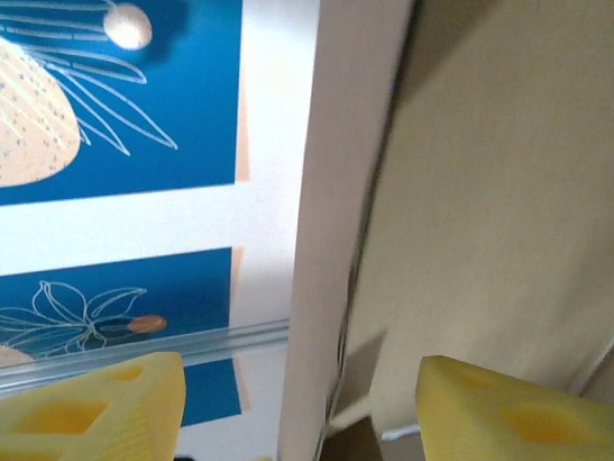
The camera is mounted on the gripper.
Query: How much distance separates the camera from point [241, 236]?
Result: approximately 0.588 m
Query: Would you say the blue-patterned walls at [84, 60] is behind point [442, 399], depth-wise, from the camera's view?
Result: yes
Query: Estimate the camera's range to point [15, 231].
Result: approximately 0.469 m
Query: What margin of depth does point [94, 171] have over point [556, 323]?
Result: approximately 0.246 m
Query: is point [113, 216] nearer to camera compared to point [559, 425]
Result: no
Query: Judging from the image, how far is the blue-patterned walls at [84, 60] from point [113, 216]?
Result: approximately 0.197 m
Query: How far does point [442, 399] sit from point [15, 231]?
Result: approximately 0.519 m
